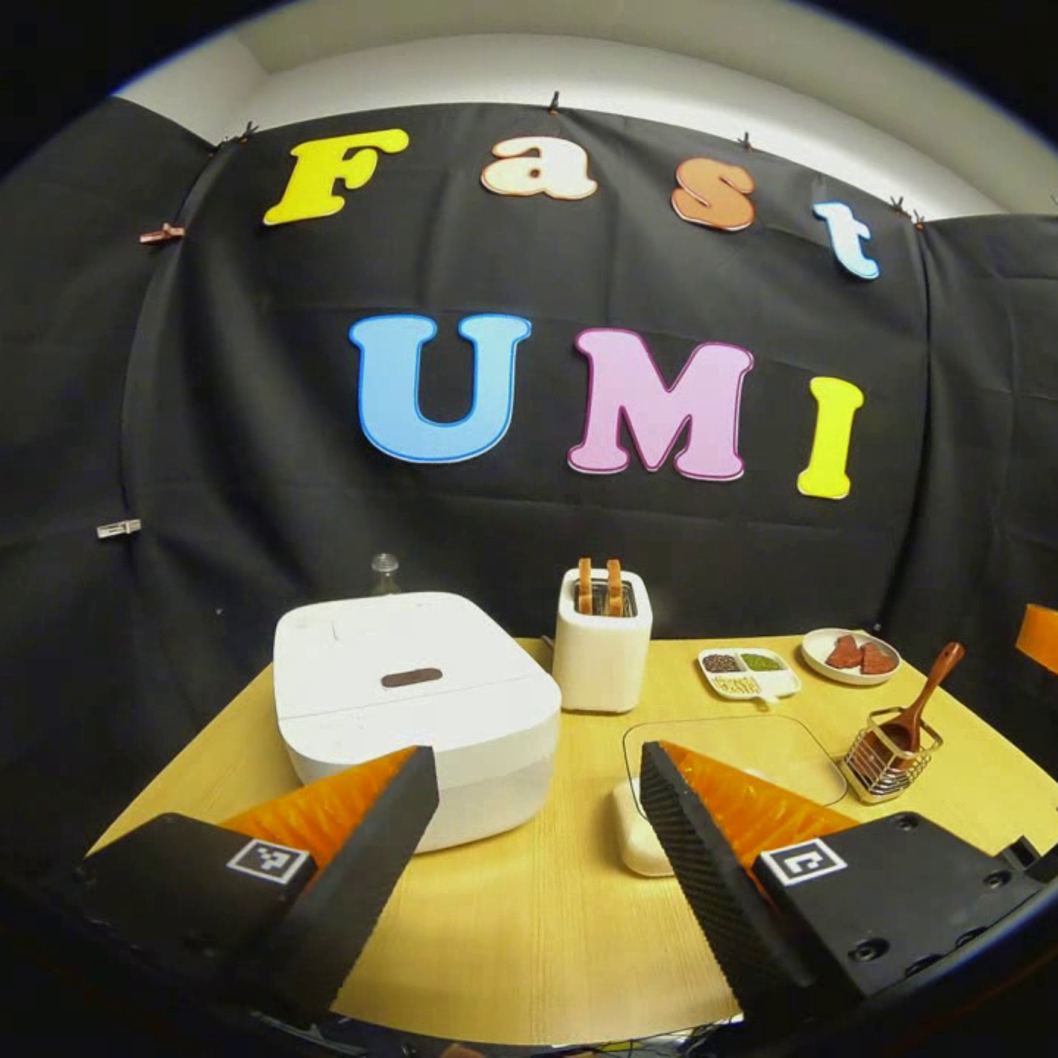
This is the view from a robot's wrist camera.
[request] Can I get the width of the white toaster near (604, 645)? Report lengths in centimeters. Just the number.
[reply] 12.2
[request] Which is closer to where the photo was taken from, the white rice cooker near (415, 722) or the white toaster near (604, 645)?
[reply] white rice cooker
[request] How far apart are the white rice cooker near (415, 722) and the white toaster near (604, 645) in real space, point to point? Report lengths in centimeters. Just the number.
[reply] 32.1
